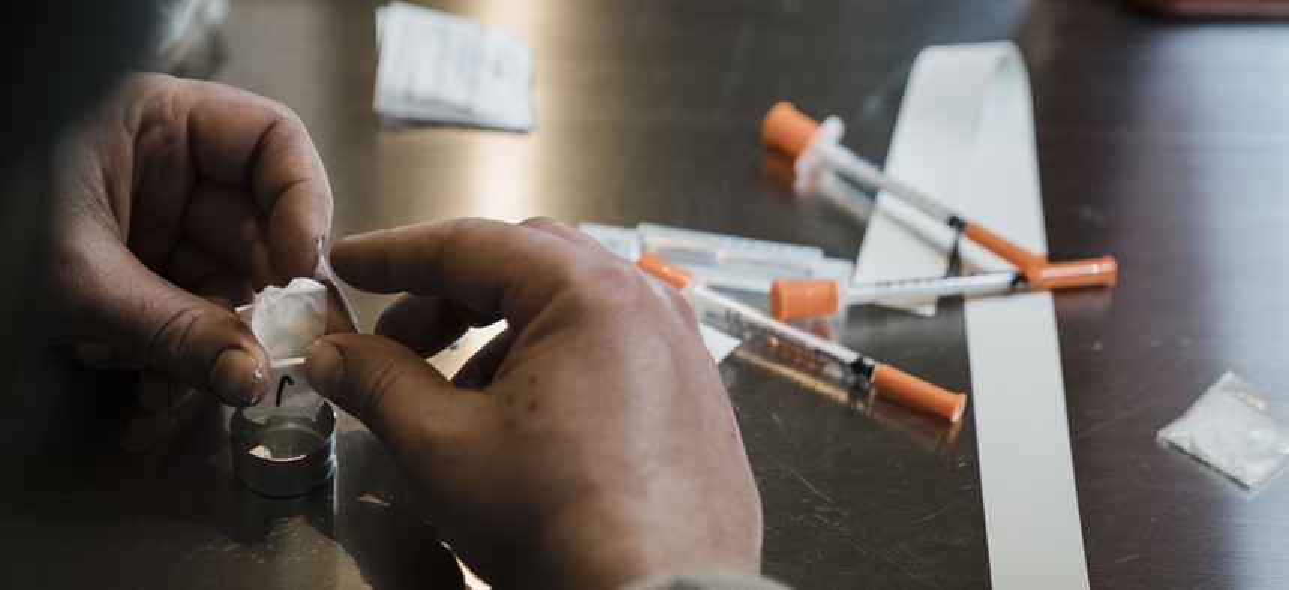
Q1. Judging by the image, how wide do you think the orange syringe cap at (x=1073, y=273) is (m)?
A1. 0.009 metres

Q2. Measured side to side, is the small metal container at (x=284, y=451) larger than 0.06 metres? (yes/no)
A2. No

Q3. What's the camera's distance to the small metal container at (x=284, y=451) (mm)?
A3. 566 millimetres

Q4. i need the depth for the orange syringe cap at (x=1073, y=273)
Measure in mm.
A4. 687 millimetres

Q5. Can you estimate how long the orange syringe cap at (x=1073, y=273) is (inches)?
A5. 1.3 inches

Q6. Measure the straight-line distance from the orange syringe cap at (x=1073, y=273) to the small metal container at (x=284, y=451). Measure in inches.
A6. 11.3 inches

